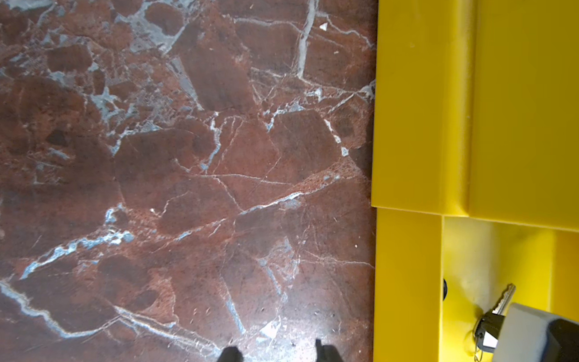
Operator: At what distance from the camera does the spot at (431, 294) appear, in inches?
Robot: Approximately 6.1 in
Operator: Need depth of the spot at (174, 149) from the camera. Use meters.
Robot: Approximately 0.171 m
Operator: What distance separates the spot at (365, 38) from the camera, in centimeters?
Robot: Approximately 21.3 cm
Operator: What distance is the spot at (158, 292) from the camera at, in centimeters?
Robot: Approximately 16.7 cm
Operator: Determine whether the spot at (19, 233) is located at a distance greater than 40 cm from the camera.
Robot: No
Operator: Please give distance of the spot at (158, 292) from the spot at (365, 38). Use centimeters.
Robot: Approximately 20.4 cm
